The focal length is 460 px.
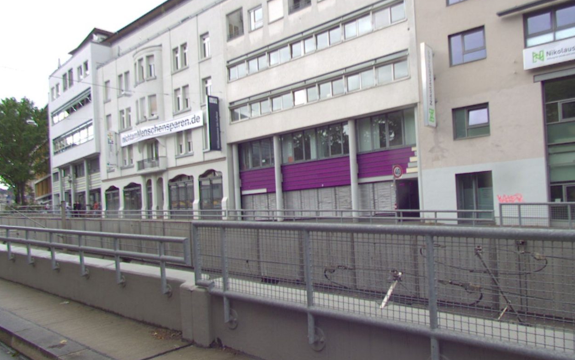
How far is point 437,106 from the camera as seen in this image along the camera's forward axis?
2348 centimetres

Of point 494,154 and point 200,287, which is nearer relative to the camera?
point 200,287

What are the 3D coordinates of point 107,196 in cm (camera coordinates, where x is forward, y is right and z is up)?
(4803, -1828, -166)

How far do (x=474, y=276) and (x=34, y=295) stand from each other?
29.3 ft

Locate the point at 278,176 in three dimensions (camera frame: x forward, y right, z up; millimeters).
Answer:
(31810, -614, 243)

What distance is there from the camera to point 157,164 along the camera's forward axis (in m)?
41.5

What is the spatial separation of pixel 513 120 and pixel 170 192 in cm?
2860

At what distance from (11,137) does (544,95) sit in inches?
3004

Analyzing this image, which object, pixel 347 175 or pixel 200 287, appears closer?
pixel 200 287

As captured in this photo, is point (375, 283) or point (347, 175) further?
point (347, 175)

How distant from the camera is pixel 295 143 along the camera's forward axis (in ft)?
117

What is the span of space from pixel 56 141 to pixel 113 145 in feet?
57.8

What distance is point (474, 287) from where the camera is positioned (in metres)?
10.4

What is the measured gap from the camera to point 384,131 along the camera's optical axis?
32.1 meters

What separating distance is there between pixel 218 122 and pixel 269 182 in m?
6.42

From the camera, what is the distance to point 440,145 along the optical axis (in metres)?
23.3

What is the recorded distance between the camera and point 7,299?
697cm

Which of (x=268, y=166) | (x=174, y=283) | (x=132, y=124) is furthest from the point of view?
(x=132, y=124)

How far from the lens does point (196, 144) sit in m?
37.7

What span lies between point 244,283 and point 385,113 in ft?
46.7

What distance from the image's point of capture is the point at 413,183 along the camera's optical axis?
29553mm

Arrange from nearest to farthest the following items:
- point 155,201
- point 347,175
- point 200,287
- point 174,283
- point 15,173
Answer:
point 200,287 → point 174,283 → point 347,175 → point 155,201 → point 15,173

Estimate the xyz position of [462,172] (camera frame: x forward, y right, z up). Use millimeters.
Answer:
(22546, 8710, 370)
